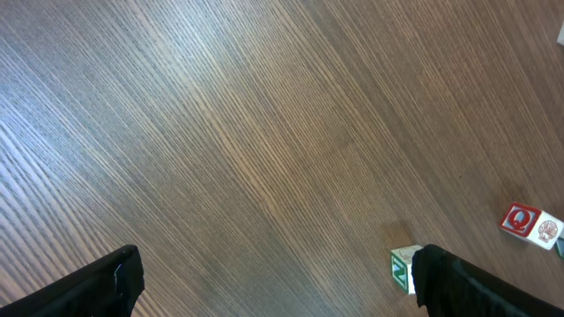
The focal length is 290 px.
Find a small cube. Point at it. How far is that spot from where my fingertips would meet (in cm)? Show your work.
Where the fingertips would meet: at (280, 260), depth ≈ 9.5 cm
Small cube: at (402, 254), depth ≈ 26.4 cm
Forward = object depth − fingertip depth = 26.4 − 9.5 = 16.9 cm
Right of the fingertips ≈ 11.1 cm
Down from the fingertips ≈ 5.5 cm
Straight-line distance = √(forward² + right² + down²) = √(16.9² + 11.1² + 5.5²) = 21.0 cm
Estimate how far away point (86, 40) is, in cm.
21.3
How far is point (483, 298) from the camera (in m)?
0.07
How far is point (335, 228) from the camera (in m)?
0.26
